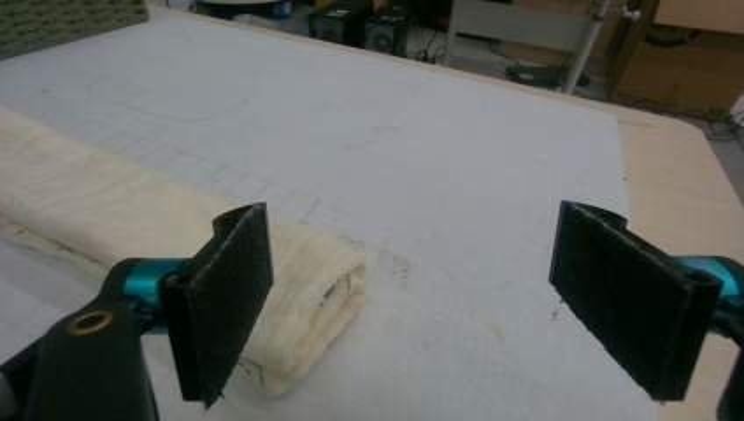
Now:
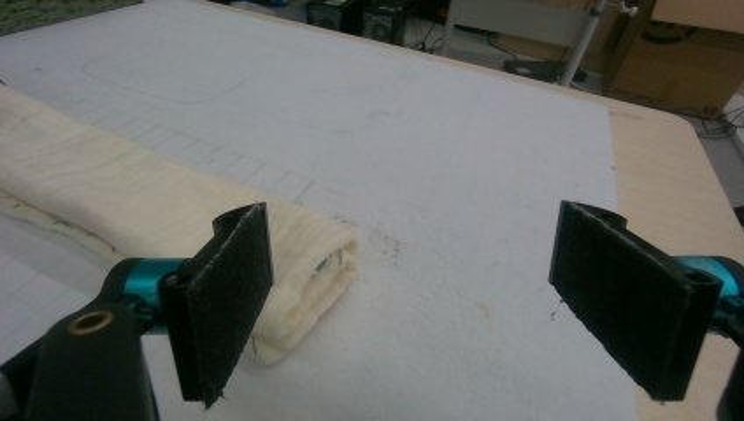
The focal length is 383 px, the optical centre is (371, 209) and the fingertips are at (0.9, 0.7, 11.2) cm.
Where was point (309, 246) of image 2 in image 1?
[317, 270]
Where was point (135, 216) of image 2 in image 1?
[139, 242]
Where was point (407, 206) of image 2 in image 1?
[416, 223]
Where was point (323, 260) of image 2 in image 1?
[331, 286]
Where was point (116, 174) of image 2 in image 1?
[120, 198]
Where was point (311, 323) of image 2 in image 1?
[320, 351]
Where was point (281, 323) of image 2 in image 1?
[289, 355]
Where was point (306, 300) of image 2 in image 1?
[314, 329]
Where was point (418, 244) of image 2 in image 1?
[427, 264]
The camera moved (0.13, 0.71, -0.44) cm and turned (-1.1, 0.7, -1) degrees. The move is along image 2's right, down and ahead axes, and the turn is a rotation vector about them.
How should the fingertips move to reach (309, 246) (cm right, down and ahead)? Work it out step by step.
In image 1: (317, 270)
Lens distortion: small
Without the rotation = (317, 270) rotated by (1.1, -0.7, 1) degrees = (311, 262)
Shift in y = 262 - 246 = 16 px
Pixels from centre = 262 - 209 = 53 px
Depth = (focal length * move down - pixels from centre * move ahead) / shift = (383 * 0.71 - 53 * (-0.44)) / 16 = (271.93 - (-23.32)) / 16 = 295.25 / 16 = 18.5 cm
Right of the camera = (x - centre x) * depth / focal length = (309 - 371) * 18.5 / 383 = -3.0 cm
Down from the camera = (y - centre y) * depth / focal length = (246 - 209) * 18.5 / 383 = 1.8 cm
Offset = (right, down, depth) - fingertips = (-3.0, 1.8, 18.5) - (0.9, 0.7, 11.2) = (-3.9, 1.1, 7.3) cm
If I closed now, would that point be between the fingertips? no
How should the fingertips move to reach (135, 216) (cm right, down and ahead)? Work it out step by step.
In image 1: (139, 242)
Lens distortion: small
Without the rotation = (139, 242) rotated by (1.1, -0.7, 1) degrees = (132, 231)
Shift in y = 231 - 216 = 15 px
Pixels from centre = 231 - 209 = 22 px
Depth = (focal length * move down - pixels from centre * move ahead) / shift = (383 * 0.71 - 22 * (-0.44)) / 15 = (271.93 - (-9.68)) / 15 = 281.61 / 15 = 18.8 cm
Right of the camera = (x - centre x) * depth / focal length = (135 - 371) * 18.8 / 383 = -11.6 cm
Down from the camera = (y - centre y) * depth / focal length = (216 - 209) * 18.8 / 383 = 0.3 cm
Offset = (right, down, depth) - fingertips = (-11.6, 0.3, 18.8) - (0.9, 0.7, 11.2) = (-12.5, -0.4, 7.6) cm
If I closed now, would that point be between the fingertips? no
